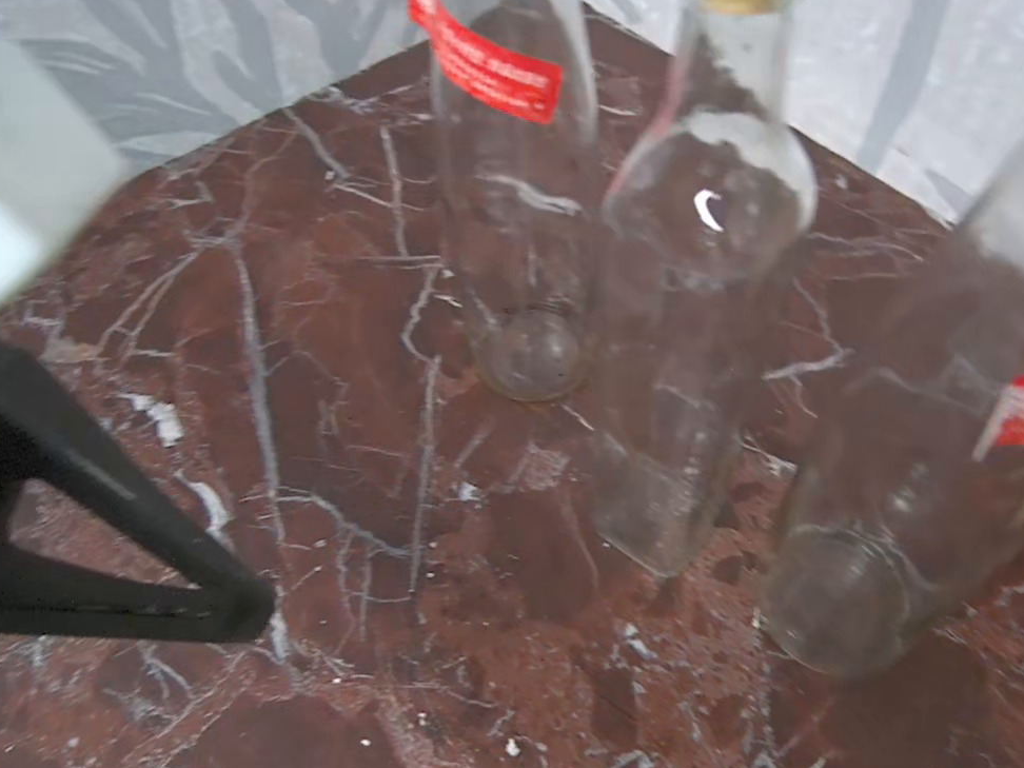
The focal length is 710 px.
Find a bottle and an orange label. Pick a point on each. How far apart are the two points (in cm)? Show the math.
Bottle: pixel (965, 429), depth: about 18.9 cm
Orange label: pixel (515, 82), depth: about 26.3 cm
Offset in the image plane: about 17.3 cm
Depth offset = 26.3 - 18.9 = 7.4 cm
Straight-line distance = sqrt(offset in the image plane^2 + depth offset^2) = sqrt(17.3^2 + 7.4^2) = 18.8 cm
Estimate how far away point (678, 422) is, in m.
0.257
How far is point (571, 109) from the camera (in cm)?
27.9
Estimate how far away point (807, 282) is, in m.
0.449
